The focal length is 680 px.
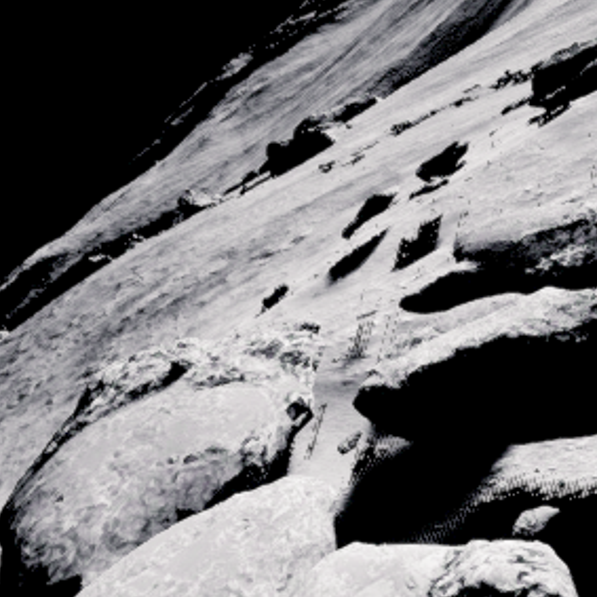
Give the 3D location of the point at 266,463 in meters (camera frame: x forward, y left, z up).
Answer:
(3.35, 0.13, -0.73)

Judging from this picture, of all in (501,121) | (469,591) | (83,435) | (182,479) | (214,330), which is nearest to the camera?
(469,591)

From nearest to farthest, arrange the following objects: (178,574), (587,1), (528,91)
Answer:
(178,574) < (528,91) < (587,1)

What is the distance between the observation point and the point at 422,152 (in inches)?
817

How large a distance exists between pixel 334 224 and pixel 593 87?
8212mm

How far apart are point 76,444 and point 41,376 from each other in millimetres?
29759

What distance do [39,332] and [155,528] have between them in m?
52.1

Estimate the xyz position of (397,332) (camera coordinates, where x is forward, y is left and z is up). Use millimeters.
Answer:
(5081, -750, -222)

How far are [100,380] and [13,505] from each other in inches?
43.0

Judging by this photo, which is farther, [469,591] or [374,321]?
[374,321]

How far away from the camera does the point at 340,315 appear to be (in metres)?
6.59

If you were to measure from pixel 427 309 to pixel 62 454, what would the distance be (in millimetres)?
2309

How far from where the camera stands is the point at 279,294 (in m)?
10.2

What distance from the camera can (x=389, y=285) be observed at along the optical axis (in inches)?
268

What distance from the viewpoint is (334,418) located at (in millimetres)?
4437

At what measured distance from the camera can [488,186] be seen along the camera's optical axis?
8335 mm

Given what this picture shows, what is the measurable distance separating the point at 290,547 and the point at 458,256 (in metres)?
2.96

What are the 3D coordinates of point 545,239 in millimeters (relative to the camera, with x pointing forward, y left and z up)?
(4216, -1595, 389)

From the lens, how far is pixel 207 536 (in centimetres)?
256

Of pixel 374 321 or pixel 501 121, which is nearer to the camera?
pixel 374 321

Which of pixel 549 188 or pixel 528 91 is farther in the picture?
pixel 528 91

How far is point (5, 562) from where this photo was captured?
3.33 metres

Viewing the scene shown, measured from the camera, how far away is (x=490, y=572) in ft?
5.89
